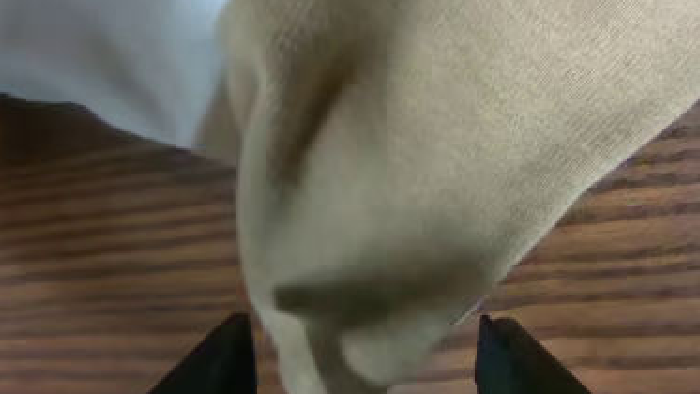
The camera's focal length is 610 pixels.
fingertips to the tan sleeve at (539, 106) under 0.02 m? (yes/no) no
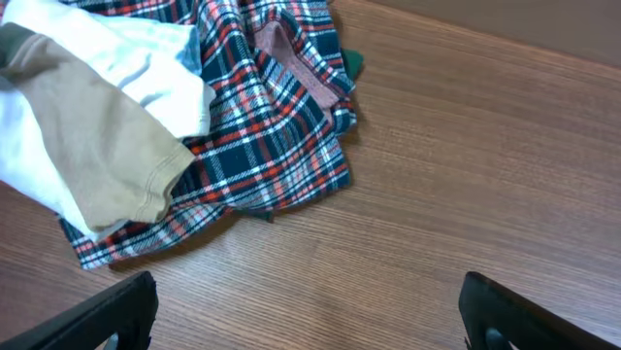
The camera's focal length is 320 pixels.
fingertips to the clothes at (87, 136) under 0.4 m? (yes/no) yes
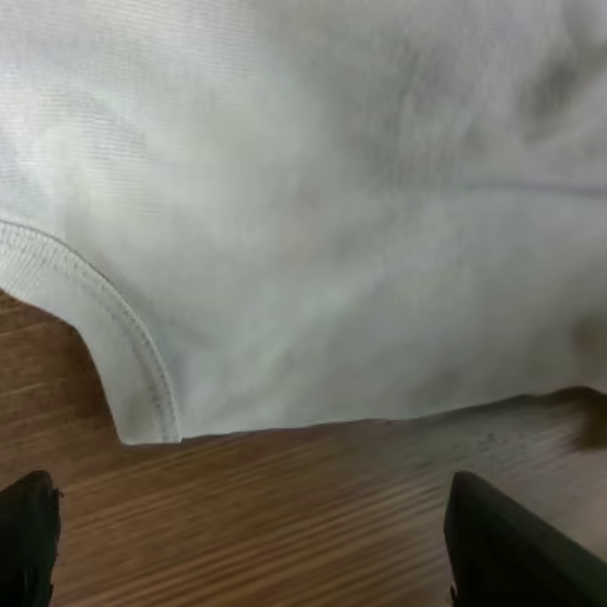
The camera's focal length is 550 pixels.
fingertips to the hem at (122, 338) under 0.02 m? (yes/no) no
